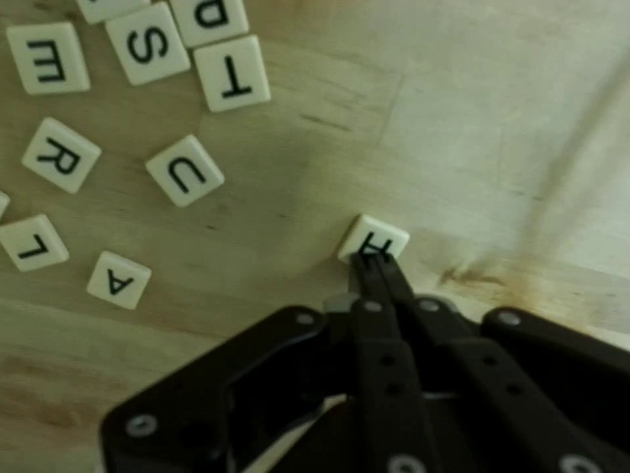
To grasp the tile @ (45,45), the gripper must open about 19 millimetres.
